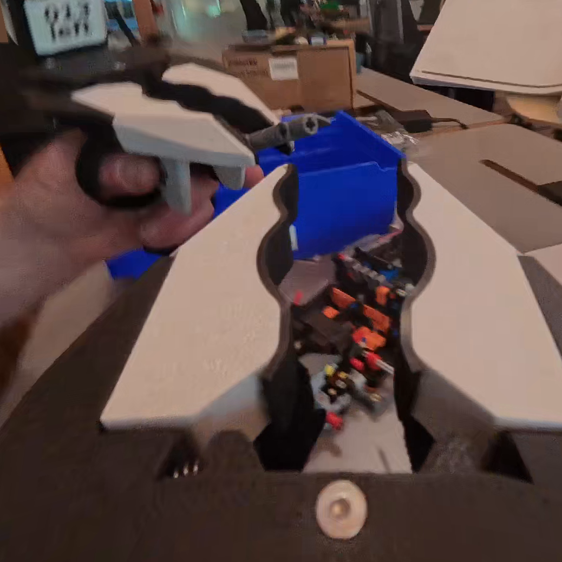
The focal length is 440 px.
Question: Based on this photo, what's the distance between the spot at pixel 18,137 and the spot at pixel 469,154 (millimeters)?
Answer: approx 847 mm

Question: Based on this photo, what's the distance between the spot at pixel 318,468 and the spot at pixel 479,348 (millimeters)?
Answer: approx 235 mm

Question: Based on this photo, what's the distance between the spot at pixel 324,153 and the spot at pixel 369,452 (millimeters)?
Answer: approx 422 mm

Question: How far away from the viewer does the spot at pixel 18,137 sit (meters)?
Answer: 0.894 m from the camera.

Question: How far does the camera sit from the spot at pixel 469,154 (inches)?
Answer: The camera is 26.2 in from the spot at pixel 469,154.

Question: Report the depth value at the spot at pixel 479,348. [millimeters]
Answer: It's about 72 mm away.

